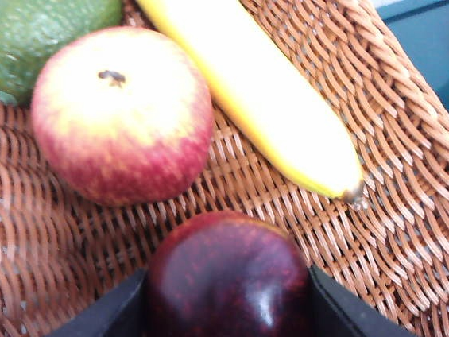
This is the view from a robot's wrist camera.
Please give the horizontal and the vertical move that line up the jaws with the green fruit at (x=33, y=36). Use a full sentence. Centering the claw on the green fruit at (x=33, y=36) means moving it 8.4 cm to the left and 7.9 cm up.
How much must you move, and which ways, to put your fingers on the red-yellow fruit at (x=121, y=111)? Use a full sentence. The end effector reaches the red-yellow fruit at (x=121, y=111) with its fingertips after moving 3.8 cm to the left, 5.3 cm up and 2.1 cm forward.
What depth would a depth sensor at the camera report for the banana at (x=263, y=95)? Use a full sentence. Relative to the camera, the banana at (x=263, y=95) sits at a depth of 15.8 cm.
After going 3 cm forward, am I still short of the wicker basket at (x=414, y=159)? yes
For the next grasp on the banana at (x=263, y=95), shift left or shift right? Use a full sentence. To reach the banana at (x=263, y=95), the hand has to go right.
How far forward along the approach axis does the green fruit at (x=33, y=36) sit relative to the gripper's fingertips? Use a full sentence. In the gripper's forward direction, the gap from the tips to the green fruit at (x=33, y=36) measures 6.3 cm.
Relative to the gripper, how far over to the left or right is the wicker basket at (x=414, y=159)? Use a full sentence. To line the gripper up with the wicker basket at (x=414, y=159), it needs to move 7.7 cm to the right.
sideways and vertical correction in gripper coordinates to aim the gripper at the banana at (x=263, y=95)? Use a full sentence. To line the gripper up with the banana at (x=263, y=95) in its own frame, it should move 1.4 cm to the right and 5.5 cm up.
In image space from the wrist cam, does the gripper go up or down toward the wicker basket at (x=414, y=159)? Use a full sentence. For pointing at the wicker basket at (x=414, y=159), the required shift in the wrist image is up.
